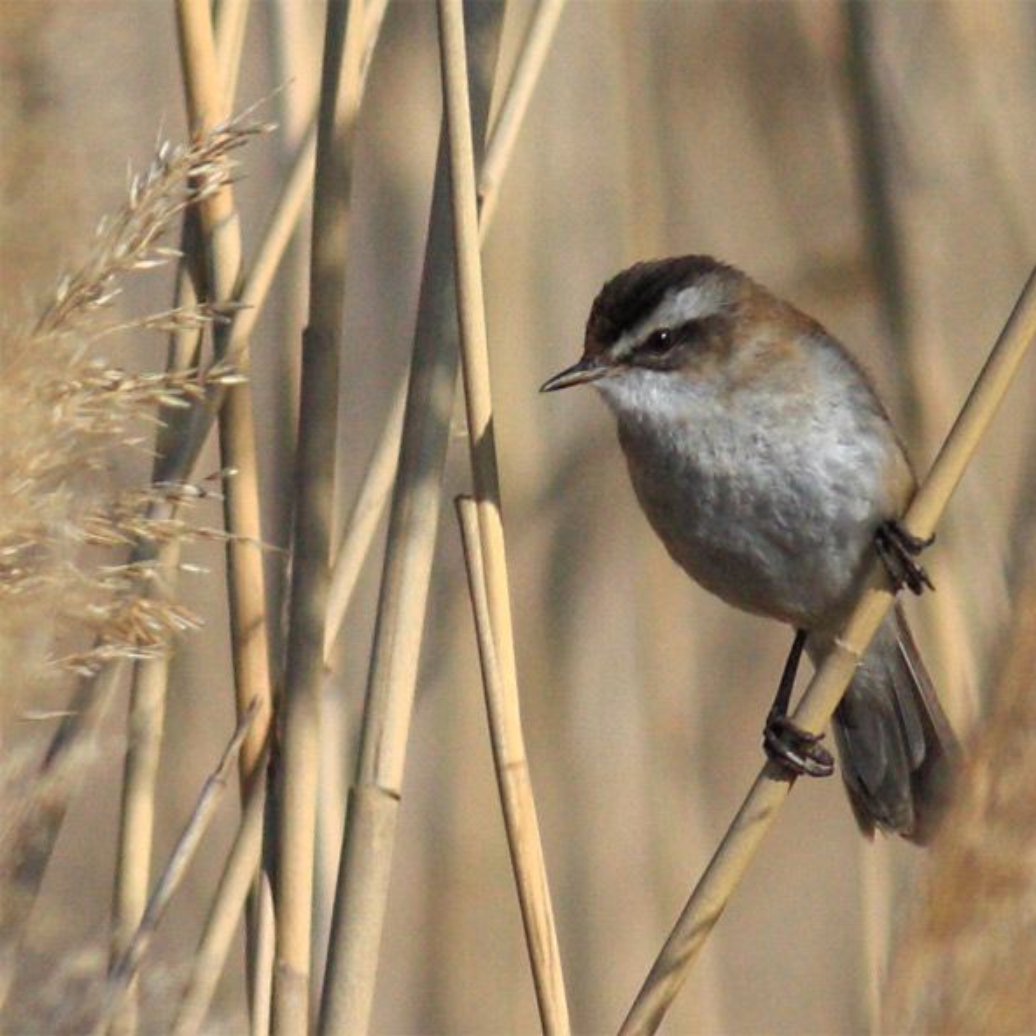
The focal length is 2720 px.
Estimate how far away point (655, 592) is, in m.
0.551
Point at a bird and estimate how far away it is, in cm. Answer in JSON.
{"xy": [777, 503], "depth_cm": 48.7}
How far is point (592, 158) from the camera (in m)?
0.545
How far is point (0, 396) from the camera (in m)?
0.342
